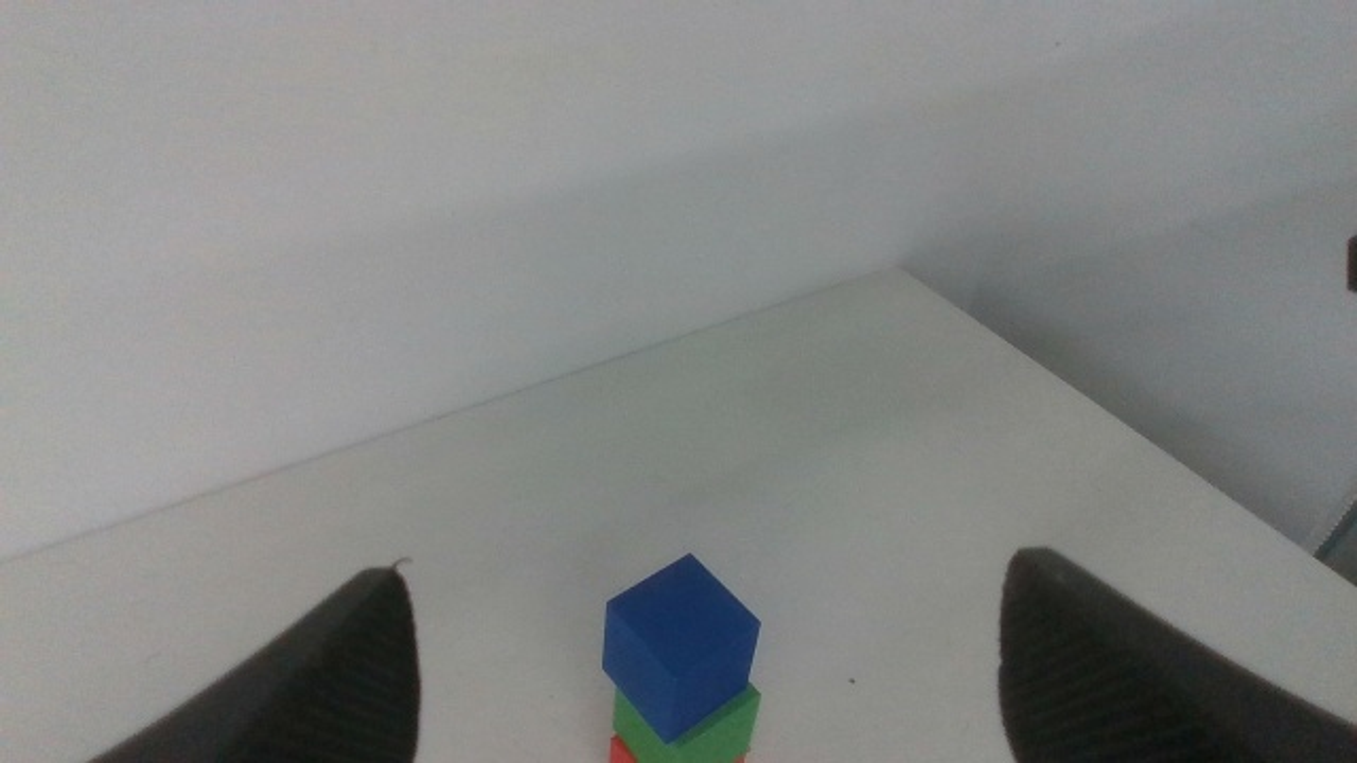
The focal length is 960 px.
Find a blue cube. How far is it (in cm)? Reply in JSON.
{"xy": [681, 628], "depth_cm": 43.6}
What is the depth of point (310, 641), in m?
0.095
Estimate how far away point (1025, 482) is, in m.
0.738
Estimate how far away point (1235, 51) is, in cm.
81.1
